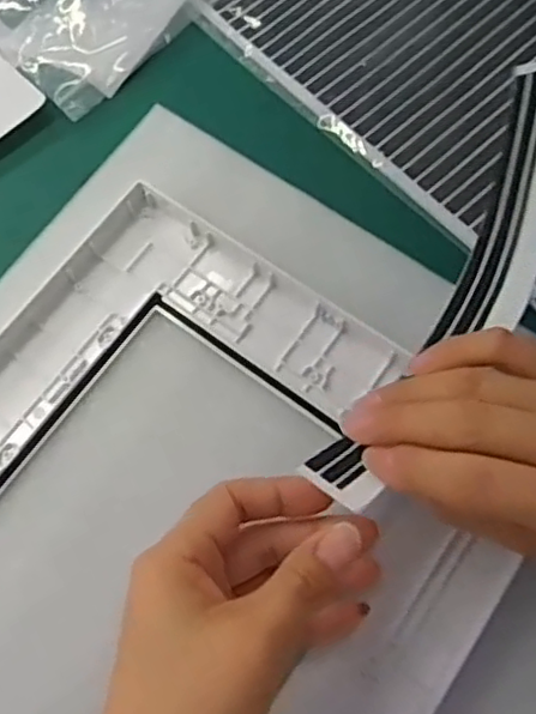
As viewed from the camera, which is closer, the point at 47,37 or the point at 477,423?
the point at 477,423

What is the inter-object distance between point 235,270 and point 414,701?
0.686ft

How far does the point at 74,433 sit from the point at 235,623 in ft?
0.476

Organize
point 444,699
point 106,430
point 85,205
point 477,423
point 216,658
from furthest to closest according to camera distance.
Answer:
point 85,205 → point 106,430 → point 444,699 → point 477,423 → point 216,658

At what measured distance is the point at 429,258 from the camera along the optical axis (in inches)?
15.77

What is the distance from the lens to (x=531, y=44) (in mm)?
448

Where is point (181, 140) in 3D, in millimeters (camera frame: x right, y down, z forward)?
(-49, -124, 416)

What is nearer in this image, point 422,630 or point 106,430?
point 422,630

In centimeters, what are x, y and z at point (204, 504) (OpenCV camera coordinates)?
(-2.5, 5.7, 30.0)

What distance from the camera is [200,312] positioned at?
385 millimetres

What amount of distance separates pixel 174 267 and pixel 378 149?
0.140 m

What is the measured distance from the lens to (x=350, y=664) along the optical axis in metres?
0.342

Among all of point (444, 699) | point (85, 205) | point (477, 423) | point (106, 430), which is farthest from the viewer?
point (85, 205)

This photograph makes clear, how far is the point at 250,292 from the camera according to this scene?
0.387 m

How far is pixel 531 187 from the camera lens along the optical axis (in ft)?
1.104

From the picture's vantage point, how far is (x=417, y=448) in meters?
0.289

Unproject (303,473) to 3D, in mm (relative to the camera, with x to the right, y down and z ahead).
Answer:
(15, 48, 325)

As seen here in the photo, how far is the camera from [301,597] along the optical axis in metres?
0.275

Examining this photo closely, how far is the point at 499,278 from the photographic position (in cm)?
34.1

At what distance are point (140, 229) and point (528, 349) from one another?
0.210m

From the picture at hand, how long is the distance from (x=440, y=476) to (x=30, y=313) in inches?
8.64

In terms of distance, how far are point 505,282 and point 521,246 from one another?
1.7 centimetres

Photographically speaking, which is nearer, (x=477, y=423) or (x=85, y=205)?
(x=477, y=423)
